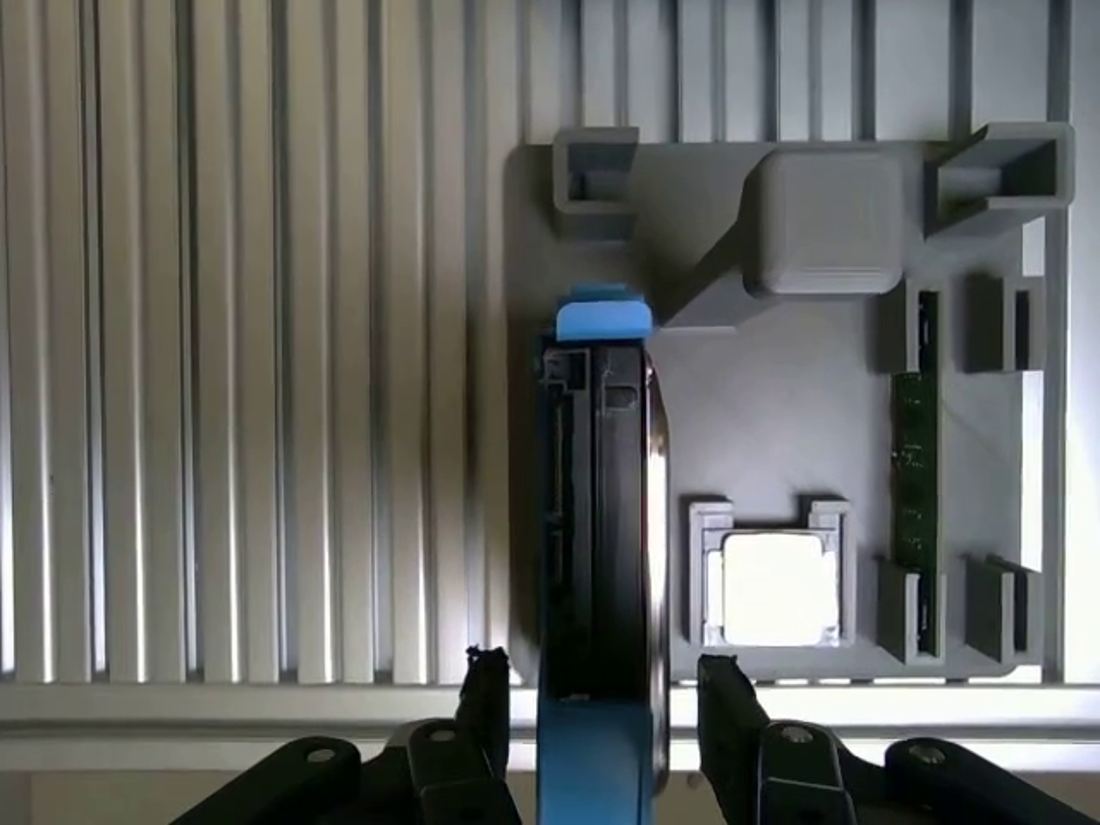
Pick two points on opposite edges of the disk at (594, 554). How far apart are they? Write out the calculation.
Real span ≈ 2.4 cm
Edge pixels: (542, 554), (669, 554)
Span in pixels = 669 - 542 = 127 px
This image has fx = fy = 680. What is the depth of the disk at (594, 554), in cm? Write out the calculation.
Distance from the camera = focal length × real span / span in pixels = 680 × 2.4 / 127 = 12.9 cm
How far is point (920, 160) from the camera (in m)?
0.267
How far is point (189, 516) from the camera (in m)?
0.283
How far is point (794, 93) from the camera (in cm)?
27.2
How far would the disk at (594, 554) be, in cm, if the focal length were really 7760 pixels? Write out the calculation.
Distance from the camera = focal length × real span / span in pixels = 7760 × 2.4 / 127 = 146.6 cm
